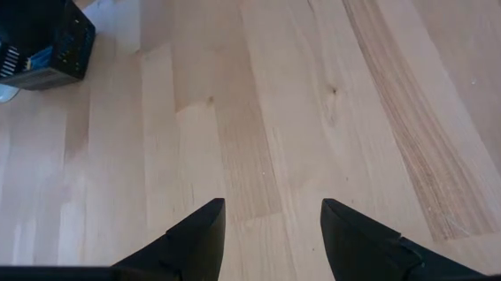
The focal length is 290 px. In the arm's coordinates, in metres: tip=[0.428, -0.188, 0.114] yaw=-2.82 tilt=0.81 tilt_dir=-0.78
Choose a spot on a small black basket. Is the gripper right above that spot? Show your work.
Small black basket: at (63, 71)
Going straight down, the gripper lands at: (328, 237)
Gap right in the image ≈ -0.316 m
Gap up in the image ≈ 0.222 m
Image right, in the arm's axes = (cos(yaw), sin(yaw)) = (cos(-2.82), sin(-2.82)) = (-0.949, -0.316)
Image up, in the arm's axes = (-sin(yaw), cos(yaw)) = (0.316, -0.949)
Move = gap right * image right + gap up * image up = -0.316 * (-0.949, -0.316) + 0.222 * (0.316, -0.949) = (0.370, -0.111) m
Goal = tip + move = (0.428, -0.188) + (0.370, -0.111) = (0.798, -0.299) m
Distance to move = sqrt(0.370^2 + (-0.111)^2) = 0.386 m
Lined up (within 0.02 m)? 0.386 >= 0.02, so no
